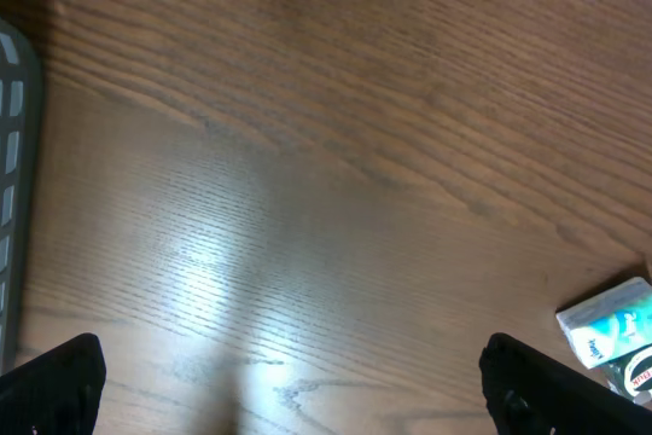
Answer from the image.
Would lining up on the green packet seen at <617, 322> mean heading right?

Yes.

How far to go forward till I'm level with the green packet seen at <617, 322> in metres? Round it. Digits only.

0.18

